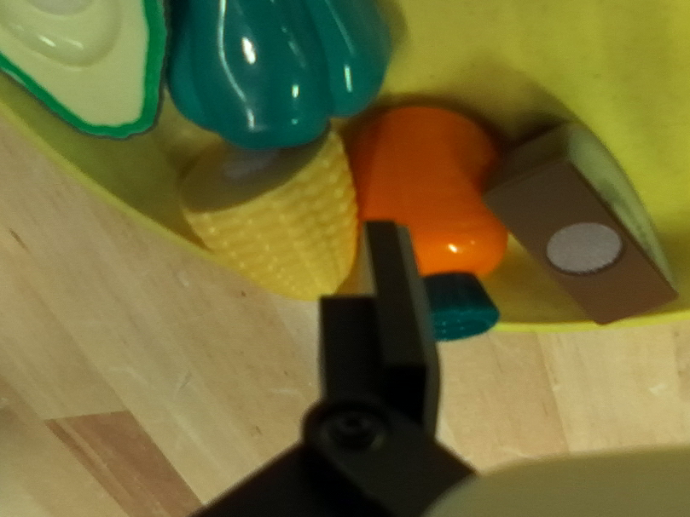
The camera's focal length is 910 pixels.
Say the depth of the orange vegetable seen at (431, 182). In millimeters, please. around 193 millimeters
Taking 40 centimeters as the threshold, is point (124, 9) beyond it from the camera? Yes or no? no
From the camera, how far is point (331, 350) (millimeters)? around 124 millimeters
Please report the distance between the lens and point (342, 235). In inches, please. around 7.7 inches
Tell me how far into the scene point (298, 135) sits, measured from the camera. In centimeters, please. around 18.5 centimeters
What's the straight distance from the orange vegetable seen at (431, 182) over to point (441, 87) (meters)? around 0.024 meters
